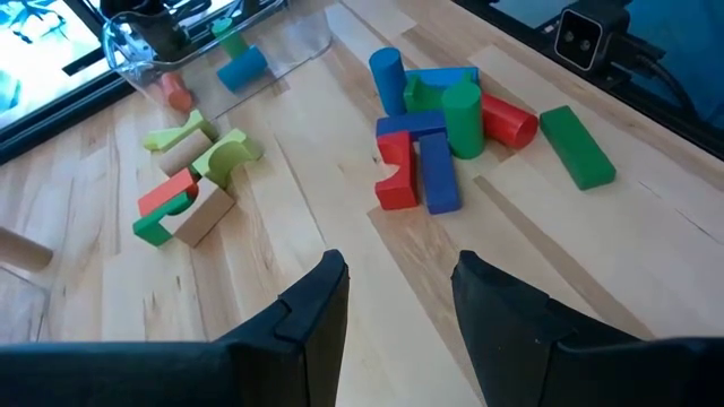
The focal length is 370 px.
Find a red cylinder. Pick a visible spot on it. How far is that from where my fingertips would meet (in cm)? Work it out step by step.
Where the fingertips would meet: at (399, 271), depth ≈ 11.0 cm
Red cylinder: at (508, 120), depth ≈ 29.3 cm
Ahead = object depth − fingertip depth = 29.3 − 11.0 = 18.3 cm
Right of the fingertips ≈ 10.5 cm
Down from the fingertips ≈ -8.9 cm
Total distance = √(ahead² + right² + down²) = √(18.3² + 10.5² + (-8.9)²) = 22.9 cm
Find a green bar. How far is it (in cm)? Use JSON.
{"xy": [577, 146], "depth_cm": 27.6}
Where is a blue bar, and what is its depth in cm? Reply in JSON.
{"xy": [436, 171], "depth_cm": 30.2}
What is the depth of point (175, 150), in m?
0.403
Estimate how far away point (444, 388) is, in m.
0.226
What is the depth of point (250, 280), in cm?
31.3
